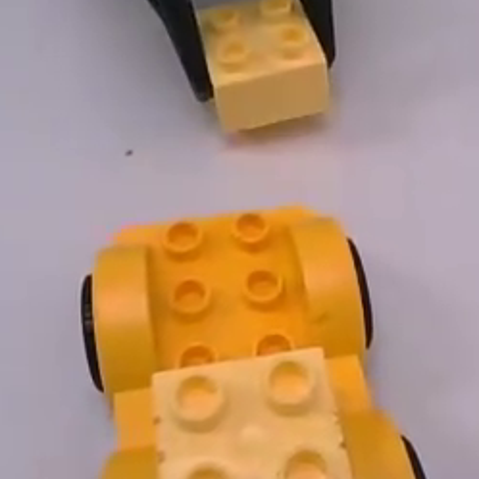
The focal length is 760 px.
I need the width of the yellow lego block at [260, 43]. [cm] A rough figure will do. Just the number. 3
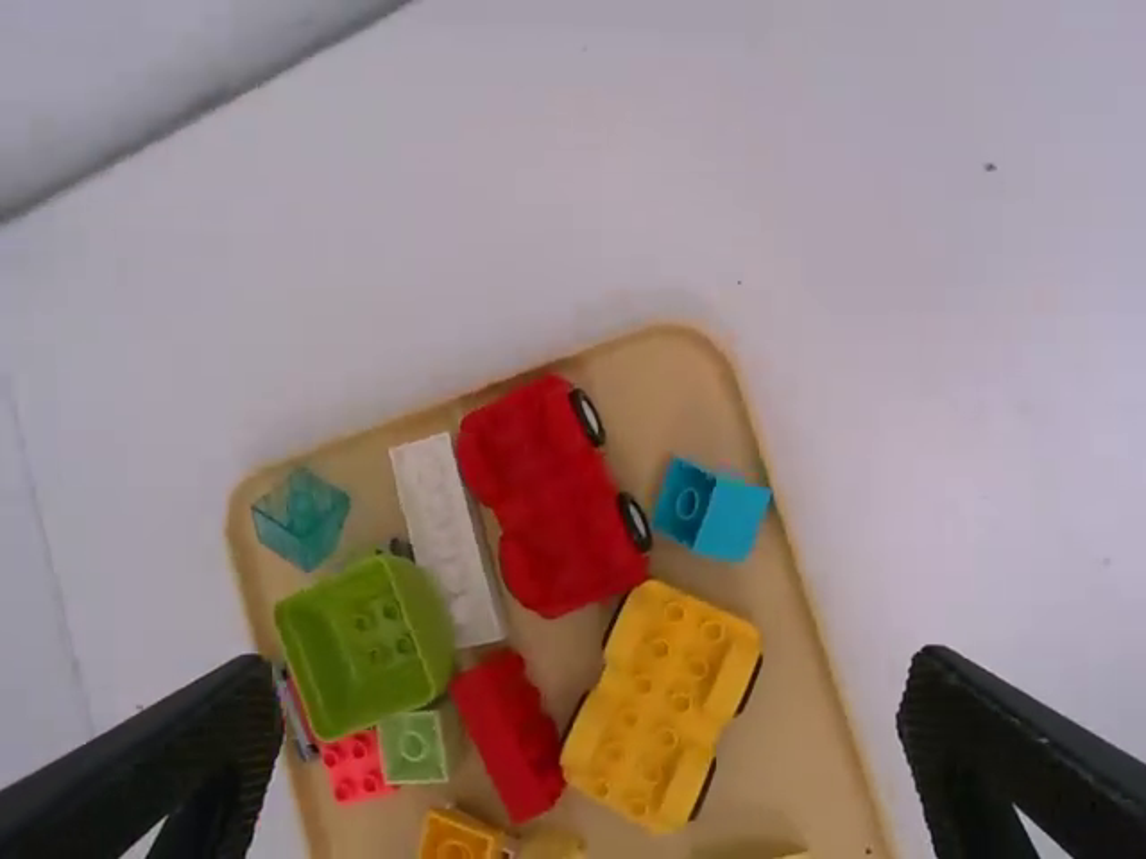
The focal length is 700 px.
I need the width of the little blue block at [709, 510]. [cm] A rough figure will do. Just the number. 4
